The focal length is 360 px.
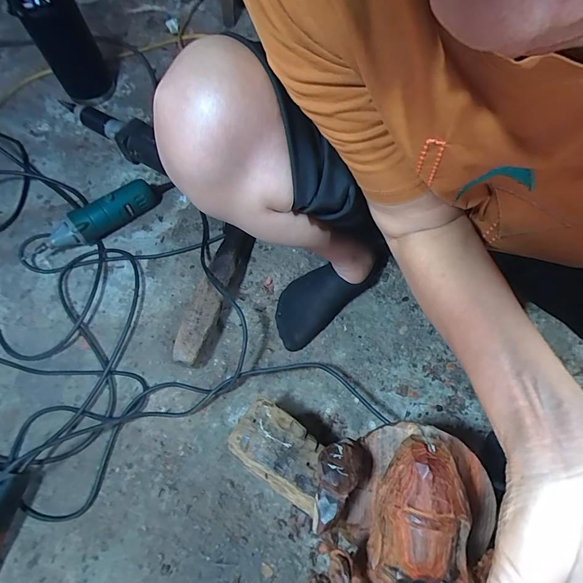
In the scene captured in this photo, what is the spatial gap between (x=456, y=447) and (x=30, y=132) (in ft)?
3.011

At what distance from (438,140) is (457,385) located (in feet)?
1.448

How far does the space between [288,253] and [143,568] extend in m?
0.494

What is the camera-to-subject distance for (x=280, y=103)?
236 millimetres

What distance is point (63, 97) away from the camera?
731mm

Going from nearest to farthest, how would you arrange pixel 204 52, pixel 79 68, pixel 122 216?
1. pixel 204 52
2. pixel 122 216
3. pixel 79 68

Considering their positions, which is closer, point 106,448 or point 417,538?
point 417,538

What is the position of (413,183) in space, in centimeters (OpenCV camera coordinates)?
(8.9, -7.9, 26.3)

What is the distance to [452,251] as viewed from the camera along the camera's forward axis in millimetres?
296

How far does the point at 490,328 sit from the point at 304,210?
0.165 metres

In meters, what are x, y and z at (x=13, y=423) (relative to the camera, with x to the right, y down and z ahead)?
(-0.418, 0.199, 0.542)

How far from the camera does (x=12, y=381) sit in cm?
56.8

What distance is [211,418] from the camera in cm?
54.3

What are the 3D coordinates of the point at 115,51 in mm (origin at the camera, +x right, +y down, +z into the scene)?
(-395, -539, 809)

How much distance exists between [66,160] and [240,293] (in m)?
0.444

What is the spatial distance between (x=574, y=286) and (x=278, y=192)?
0.313 metres

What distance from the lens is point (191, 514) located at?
49.2 centimetres

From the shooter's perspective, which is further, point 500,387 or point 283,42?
point 500,387

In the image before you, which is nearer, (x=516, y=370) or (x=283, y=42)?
(x=283, y=42)

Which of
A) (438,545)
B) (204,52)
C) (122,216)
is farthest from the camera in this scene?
(122,216)

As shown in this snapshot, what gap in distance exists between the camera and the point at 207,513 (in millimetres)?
492

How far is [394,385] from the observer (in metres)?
0.552

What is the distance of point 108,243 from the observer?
637 millimetres
